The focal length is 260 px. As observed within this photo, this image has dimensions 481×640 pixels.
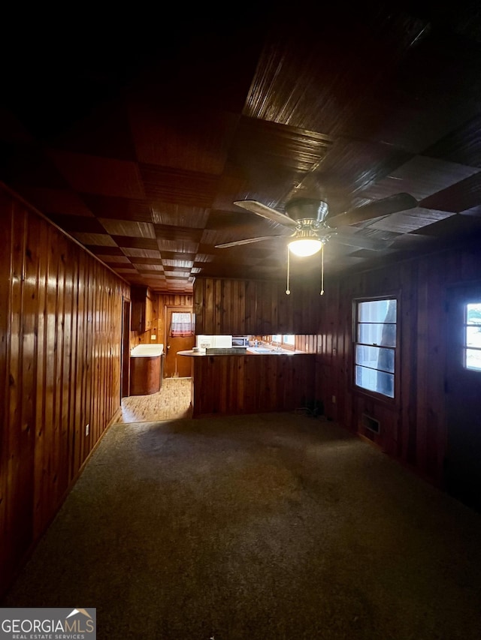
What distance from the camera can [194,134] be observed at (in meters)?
1.10

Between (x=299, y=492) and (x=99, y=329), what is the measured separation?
113 inches

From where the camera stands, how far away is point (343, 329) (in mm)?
4113

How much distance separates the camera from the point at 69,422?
2424 millimetres

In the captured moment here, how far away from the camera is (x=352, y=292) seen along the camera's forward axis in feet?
13.0

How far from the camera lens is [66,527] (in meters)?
1.98

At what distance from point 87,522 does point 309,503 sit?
5.90 ft

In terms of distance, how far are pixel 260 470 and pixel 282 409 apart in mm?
1995

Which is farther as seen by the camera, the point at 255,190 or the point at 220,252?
the point at 220,252

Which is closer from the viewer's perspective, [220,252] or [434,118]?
[434,118]

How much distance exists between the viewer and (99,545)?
1.82 meters

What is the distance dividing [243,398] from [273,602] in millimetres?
3102

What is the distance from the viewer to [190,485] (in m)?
2.51

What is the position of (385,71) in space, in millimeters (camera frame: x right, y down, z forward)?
(456, -784, 828)

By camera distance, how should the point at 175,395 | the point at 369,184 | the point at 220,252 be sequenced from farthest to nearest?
1. the point at 175,395
2. the point at 220,252
3. the point at 369,184

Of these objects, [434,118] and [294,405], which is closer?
[434,118]

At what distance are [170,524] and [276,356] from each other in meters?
3.07

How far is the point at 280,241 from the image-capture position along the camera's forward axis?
8.16 ft

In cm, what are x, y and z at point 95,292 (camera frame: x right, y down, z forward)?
(-174, -33, 316)

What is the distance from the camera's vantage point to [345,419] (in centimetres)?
402

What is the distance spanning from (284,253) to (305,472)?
2372mm

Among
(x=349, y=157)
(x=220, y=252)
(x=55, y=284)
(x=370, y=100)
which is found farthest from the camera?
(x=220, y=252)

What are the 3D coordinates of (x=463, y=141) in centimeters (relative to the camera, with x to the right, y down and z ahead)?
(95, -76, 112)
